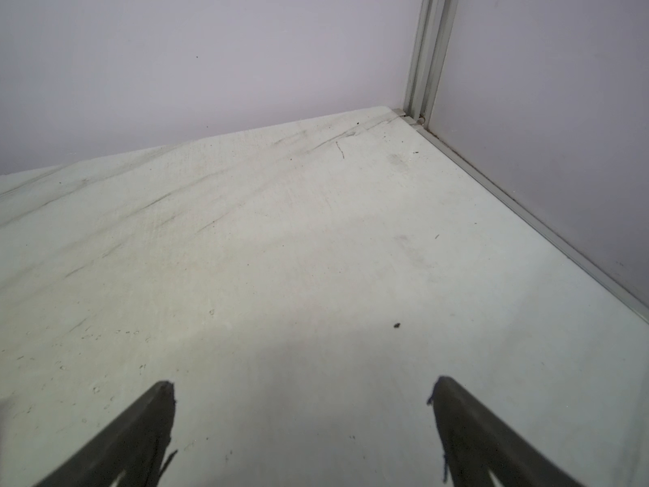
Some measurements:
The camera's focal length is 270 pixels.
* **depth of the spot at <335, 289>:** 0.201 m
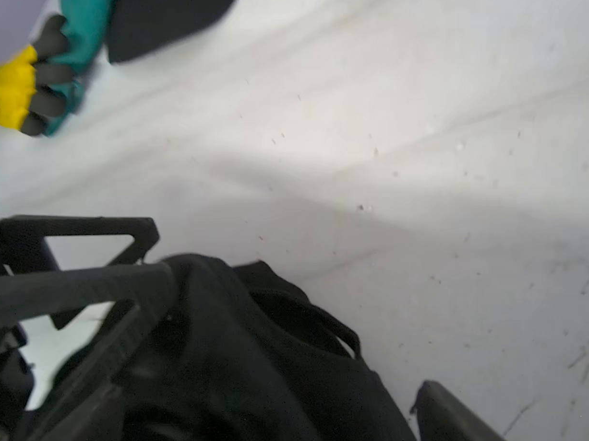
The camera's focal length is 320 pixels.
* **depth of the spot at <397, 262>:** 0.174 m
